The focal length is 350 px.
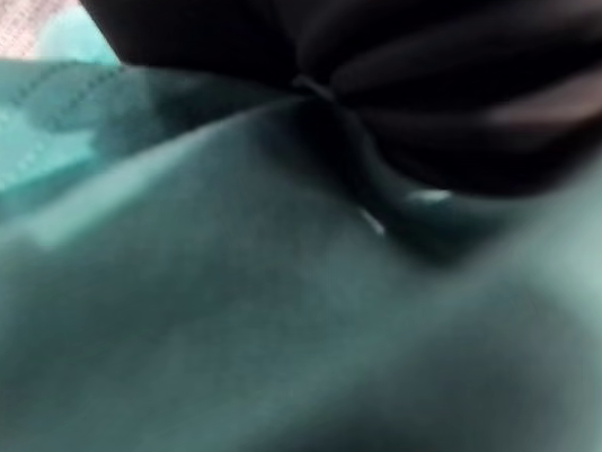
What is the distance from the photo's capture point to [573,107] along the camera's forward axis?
0.155ft

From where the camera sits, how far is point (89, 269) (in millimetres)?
70

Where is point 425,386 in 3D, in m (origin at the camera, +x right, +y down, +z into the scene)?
(0.019, 0.025, 0.053)

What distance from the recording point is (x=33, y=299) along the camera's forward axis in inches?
2.68

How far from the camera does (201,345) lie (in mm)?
62

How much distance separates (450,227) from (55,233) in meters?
0.080

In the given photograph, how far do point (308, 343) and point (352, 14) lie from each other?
0.166ft

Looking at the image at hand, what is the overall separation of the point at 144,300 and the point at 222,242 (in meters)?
0.018

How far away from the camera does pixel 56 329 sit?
0.215 feet

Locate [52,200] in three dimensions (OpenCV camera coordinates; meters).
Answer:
(-0.056, -0.006, 0.080)

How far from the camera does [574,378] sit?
5.0 cm

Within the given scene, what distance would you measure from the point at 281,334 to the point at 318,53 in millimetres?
48

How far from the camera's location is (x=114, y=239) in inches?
2.86

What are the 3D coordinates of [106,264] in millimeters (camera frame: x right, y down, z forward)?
(-39, 8, 71)

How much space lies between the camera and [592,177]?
52mm

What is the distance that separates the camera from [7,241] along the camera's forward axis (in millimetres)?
75

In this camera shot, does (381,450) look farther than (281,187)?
No

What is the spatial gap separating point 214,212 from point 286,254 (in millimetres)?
18

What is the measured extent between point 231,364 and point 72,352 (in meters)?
0.030

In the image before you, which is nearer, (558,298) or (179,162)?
(558,298)
